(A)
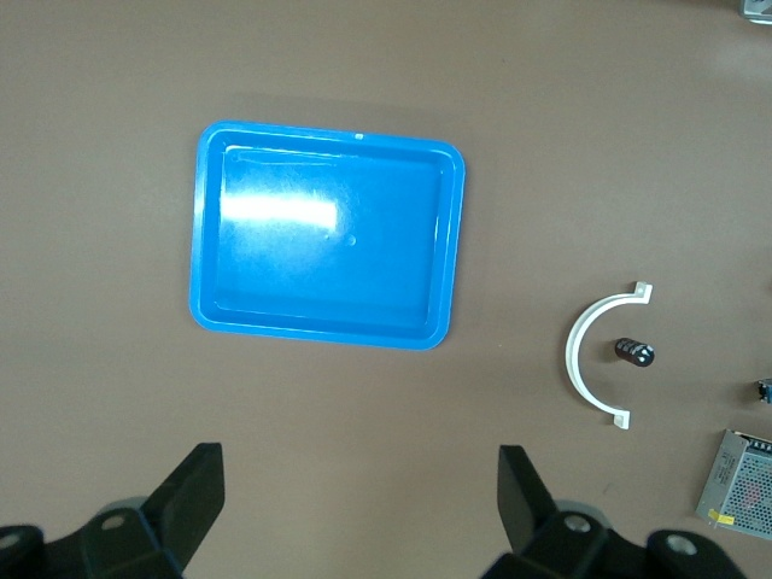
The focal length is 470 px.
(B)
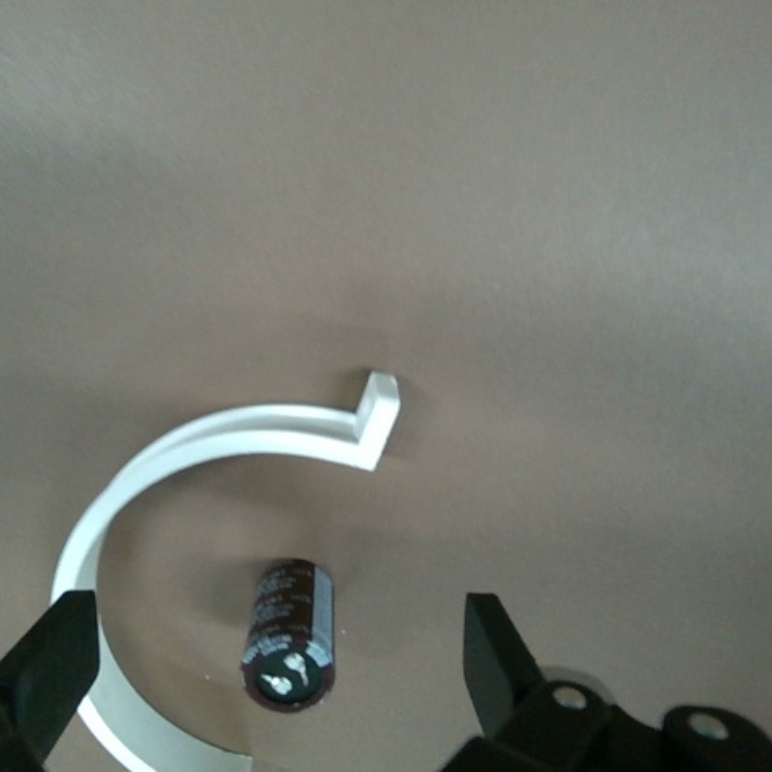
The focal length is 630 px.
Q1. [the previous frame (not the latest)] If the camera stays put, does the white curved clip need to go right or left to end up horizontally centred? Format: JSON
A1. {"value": "left"}

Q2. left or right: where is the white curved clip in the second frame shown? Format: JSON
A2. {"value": "left"}

